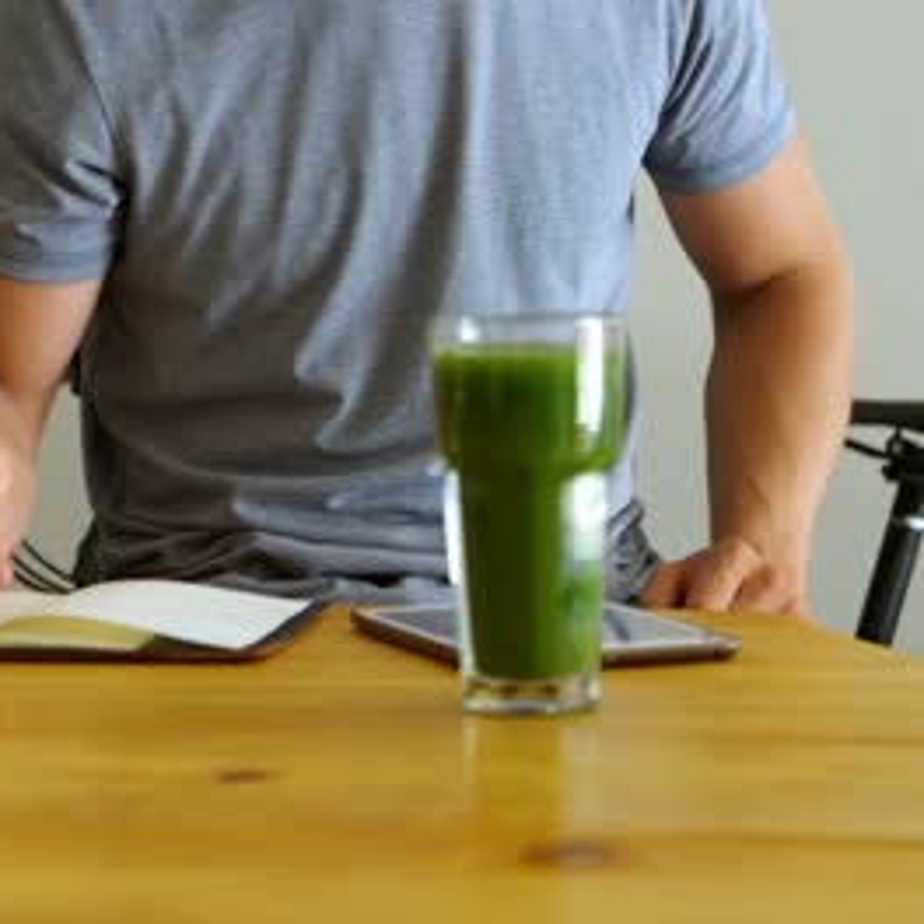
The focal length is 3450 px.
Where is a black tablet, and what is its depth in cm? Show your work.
Position in the image: (617, 635)
Edges: (355, 621), (740, 645)
Apparent size = √((740 − 355)² + (645 − 621)²) = 386 px
Real size ≈ 18.5 cm
Distance = focal length × real size ÷ apparent size = 3450 × 18.5 ÷ 386 = 165.3 cm
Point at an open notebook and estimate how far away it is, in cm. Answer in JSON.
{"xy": [36, 624], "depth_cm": 170.4}
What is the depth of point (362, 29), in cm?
208.3
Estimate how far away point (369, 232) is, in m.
2.080
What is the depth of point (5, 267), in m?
2.089
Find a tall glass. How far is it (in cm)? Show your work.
Position in the image: (530, 498)
Edges: (530, 316), (530, 712)
Apparent size = 712 − 316 = 396 px
Real size ≈ 17.1 cm
Distance = focal length × real size ÷ apparent size = 3450 × 17.1 ÷ 396 = 149.0 cm
